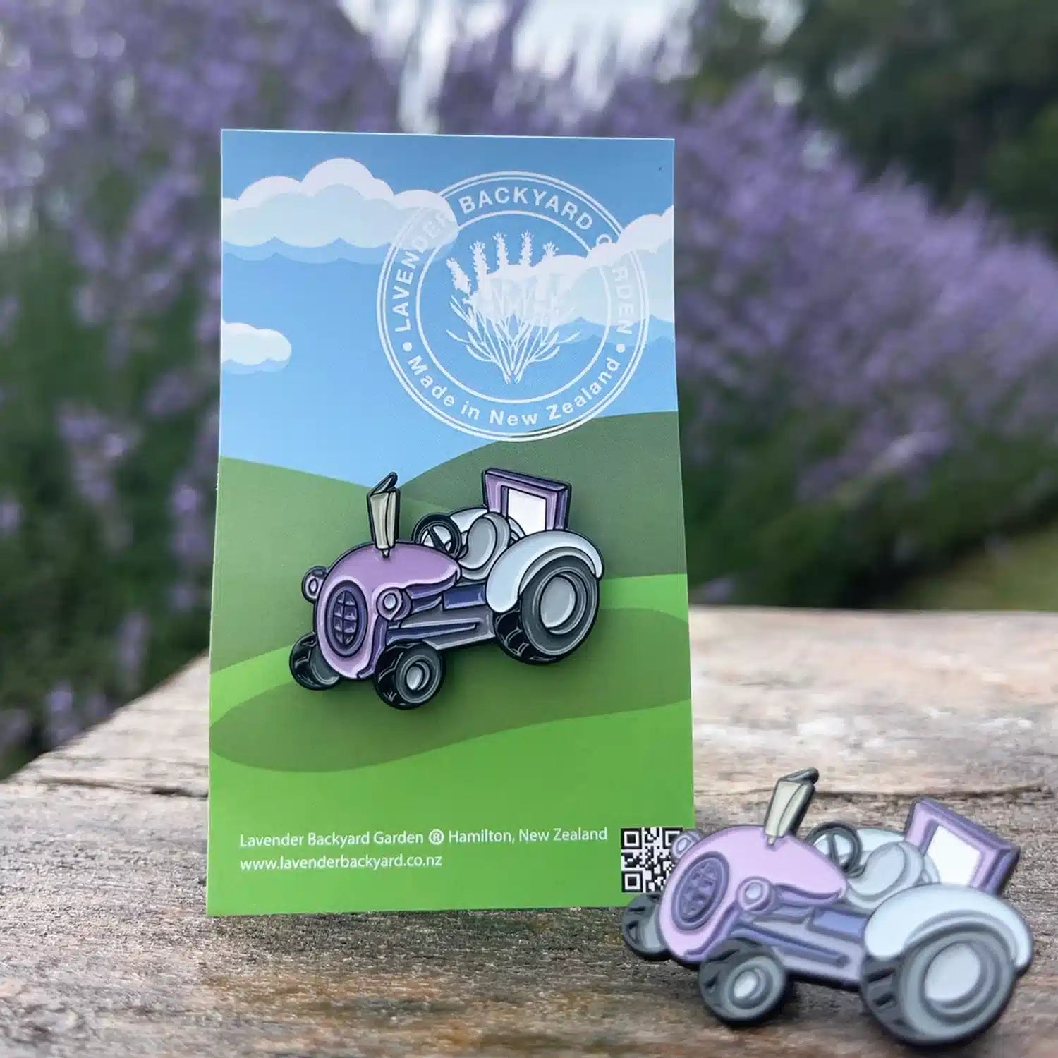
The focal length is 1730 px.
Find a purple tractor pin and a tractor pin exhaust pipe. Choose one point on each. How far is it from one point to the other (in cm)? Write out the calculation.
Purple tractor pin: pixel (843, 917), depth ≈ 15.6 cm
Tractor pin exhaust pipe: pixel (384, 513), depth ≈ 18.0 cm
Offset in the image plane ≈ 5.7 cm
Depth offset = 18.0 − 15.6 = 2.4 cm
Distance = √(offset in the image plane² + depth offset²) = √(5.7² + 2.4²) = 6.2 cm
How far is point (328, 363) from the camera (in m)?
0.18
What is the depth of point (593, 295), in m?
0.18
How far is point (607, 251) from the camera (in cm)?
18.4
